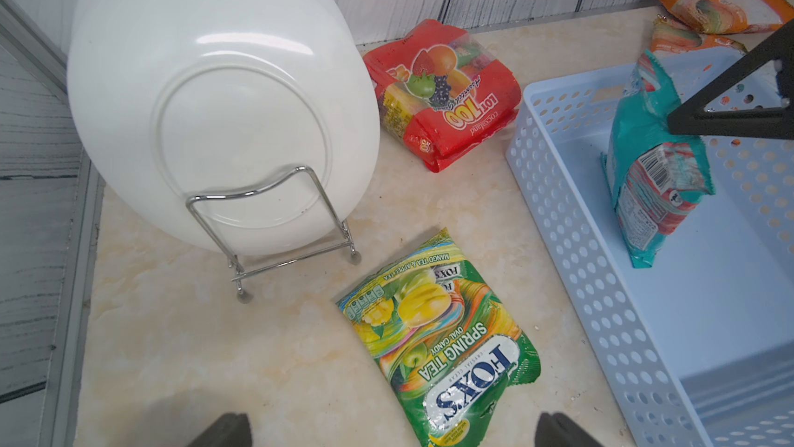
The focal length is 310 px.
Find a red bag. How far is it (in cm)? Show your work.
Position in the image: (449, 95)
Edges: (405, 38), (478, 143)
Size in pixels = √((478 - 405)² + (143 - 38)²) = 128 px
Physical size ≈ 14.6 cm
Distance from the camera = focal length · physical size / size in pixels = 310 · 14.6 / 128 = 35.4 cm
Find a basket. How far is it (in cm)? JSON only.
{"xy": [703, 328], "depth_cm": 30.2}
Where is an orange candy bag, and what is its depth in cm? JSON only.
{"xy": [724, 4], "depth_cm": 43.7}
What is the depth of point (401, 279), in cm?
29.8
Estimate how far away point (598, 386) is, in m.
0.28
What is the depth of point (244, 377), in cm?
27.7
